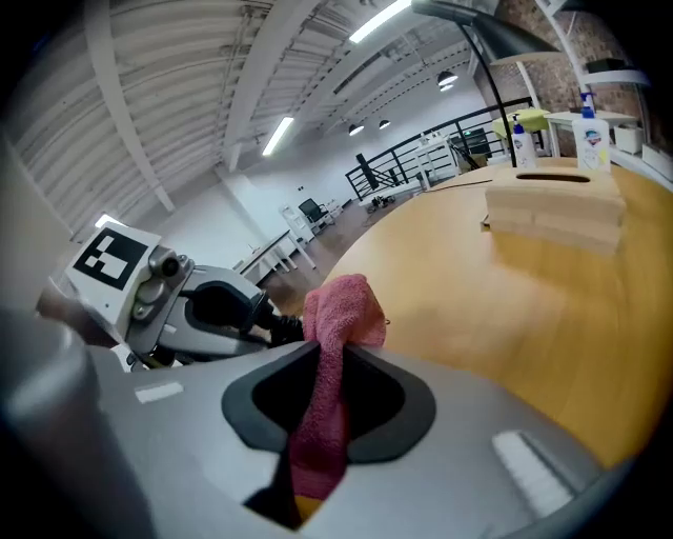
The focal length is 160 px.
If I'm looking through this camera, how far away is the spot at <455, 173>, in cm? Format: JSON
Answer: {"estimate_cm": 191.9}
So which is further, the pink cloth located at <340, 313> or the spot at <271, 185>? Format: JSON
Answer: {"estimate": "spot at <271, 185>"}
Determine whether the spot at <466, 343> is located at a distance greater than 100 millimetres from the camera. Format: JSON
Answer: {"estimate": true}
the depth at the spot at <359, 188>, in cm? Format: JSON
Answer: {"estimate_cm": 414.2}
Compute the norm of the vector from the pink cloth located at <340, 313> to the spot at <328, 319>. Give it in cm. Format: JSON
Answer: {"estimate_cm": 0.9}
